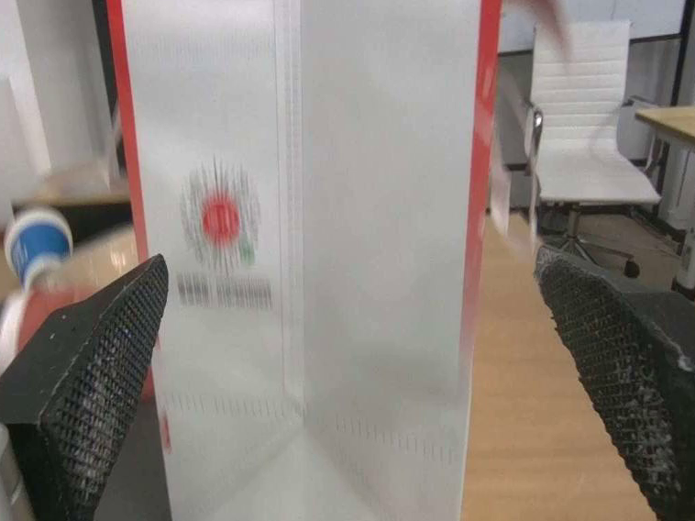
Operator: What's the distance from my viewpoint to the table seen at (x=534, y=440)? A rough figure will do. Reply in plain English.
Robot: Maybe 33 cm.
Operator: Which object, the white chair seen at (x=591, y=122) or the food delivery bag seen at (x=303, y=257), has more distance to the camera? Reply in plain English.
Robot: The white chair, by depth.
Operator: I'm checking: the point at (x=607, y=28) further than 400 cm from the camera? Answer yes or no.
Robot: no
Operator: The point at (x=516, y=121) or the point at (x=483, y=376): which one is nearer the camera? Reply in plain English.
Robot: The point at (x=483, y=376) is the nearer one.
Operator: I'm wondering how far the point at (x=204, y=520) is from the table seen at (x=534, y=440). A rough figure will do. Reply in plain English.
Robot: Estimated: 23 cm.
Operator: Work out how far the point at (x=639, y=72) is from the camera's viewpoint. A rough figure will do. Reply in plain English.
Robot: About 253 cm from the camera.
